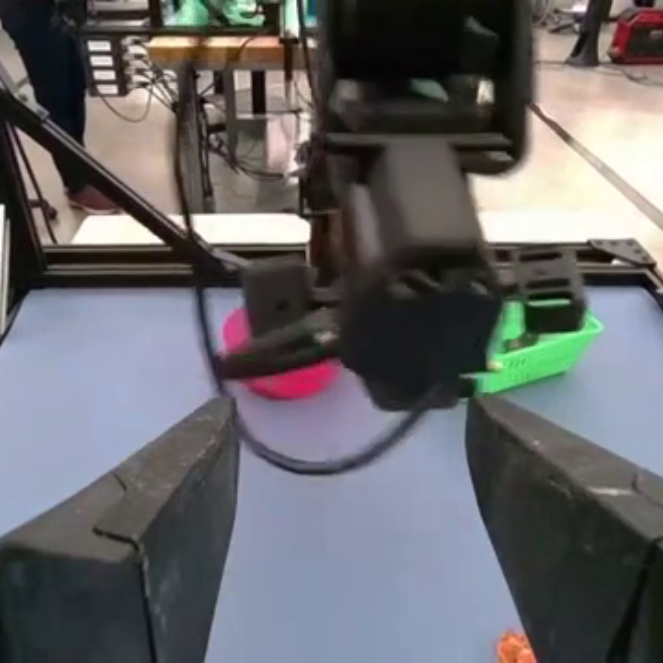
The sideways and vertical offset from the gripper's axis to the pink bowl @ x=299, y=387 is 0.6 centimeters left and 18.5 centimeters down.
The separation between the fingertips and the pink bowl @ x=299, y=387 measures 43.5 centimeters.
